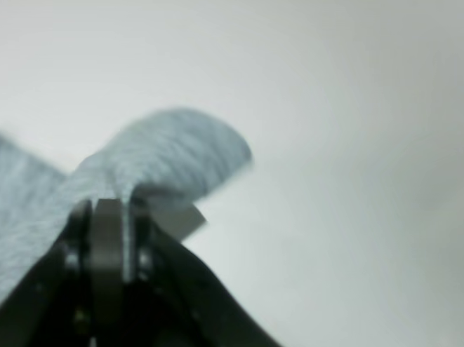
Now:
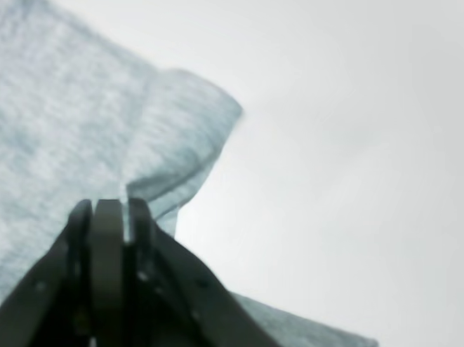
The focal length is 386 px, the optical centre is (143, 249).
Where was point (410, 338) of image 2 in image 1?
out of view
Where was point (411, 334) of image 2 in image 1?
out of view
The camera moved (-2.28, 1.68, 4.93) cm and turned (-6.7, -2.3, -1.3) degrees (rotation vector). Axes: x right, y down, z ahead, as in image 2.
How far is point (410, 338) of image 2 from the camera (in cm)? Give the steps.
Match in image 1: out of view, so can't triangulate
Depth ≈ 17.6 cm
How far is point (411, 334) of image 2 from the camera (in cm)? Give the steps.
Match in image 1: out of view, so can't triangulate
Depth ≈ 17.6 cm
